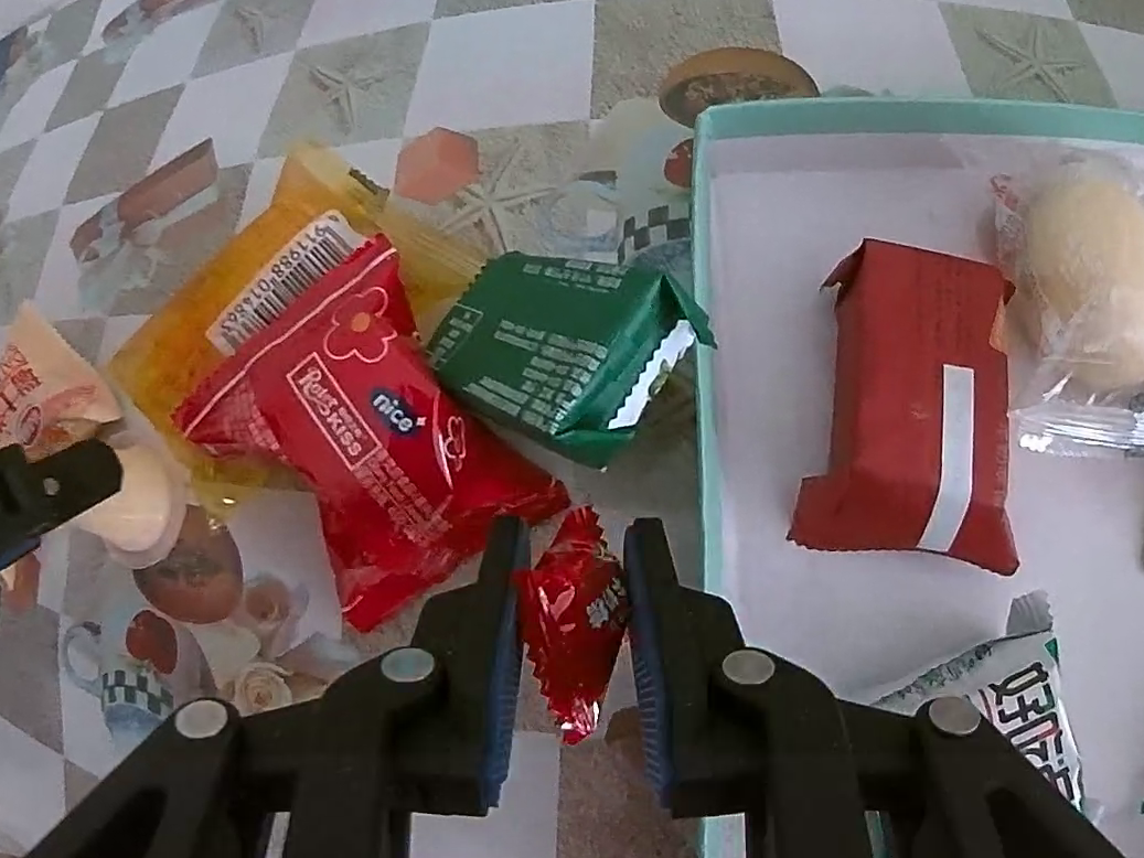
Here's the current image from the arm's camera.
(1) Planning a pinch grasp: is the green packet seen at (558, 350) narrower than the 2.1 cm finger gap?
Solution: No.
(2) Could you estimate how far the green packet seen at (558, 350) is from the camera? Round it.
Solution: ~14 cm.
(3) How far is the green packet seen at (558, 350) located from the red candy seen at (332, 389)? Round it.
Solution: ~5 cm.
